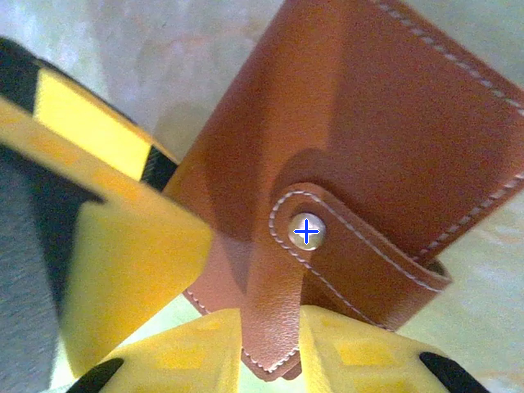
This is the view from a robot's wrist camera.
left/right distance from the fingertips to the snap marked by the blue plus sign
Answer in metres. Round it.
0.01 right
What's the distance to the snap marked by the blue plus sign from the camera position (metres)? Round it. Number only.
0.08
